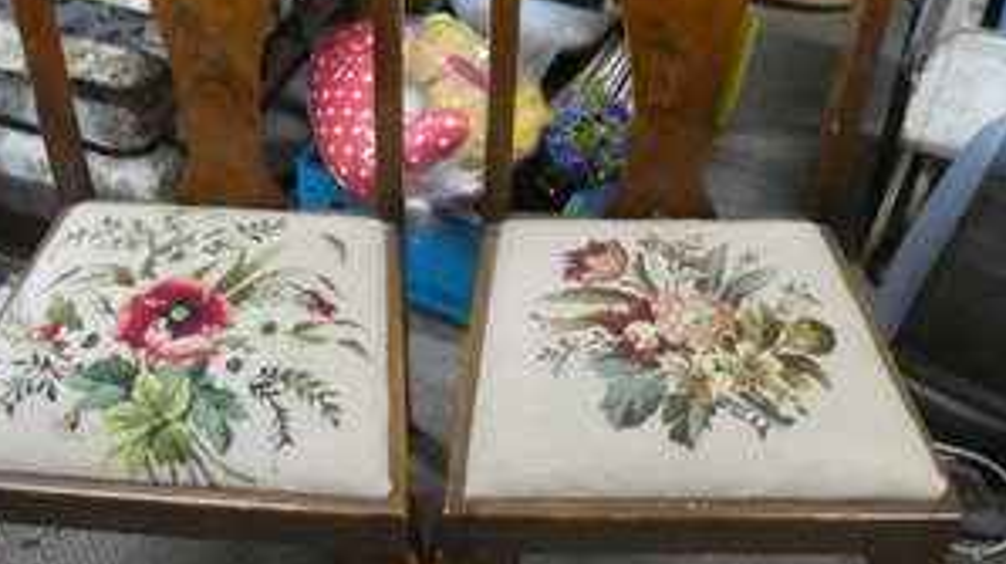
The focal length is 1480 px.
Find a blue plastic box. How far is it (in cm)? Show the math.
Location: (427, 241)
Opposite edges: (302, 204), (595, 207)
Size in the image = sqrt((595 - 302)**2 + (207 - 204)**2) = 293 px
Actual size ~ 35.8 cm
Distance = focal length * actual size / size in the image = 1480 * 35.8 / 293 = 180.8 cm
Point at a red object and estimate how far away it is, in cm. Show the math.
Location: (356, 116)
Opposite edges: (312, 55), (420, 173)
Size in the image = sqrt((420 - 312)**2 + (173 - 55)**2) = 160 px
Actual size ~ 18.4 cm
Distance = focal length * actual size / size in the image = 1480 * 18.4 / 160 = 170.2 cm
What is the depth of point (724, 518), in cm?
122.0
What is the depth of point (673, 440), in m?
1.25
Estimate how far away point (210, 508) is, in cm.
124.3
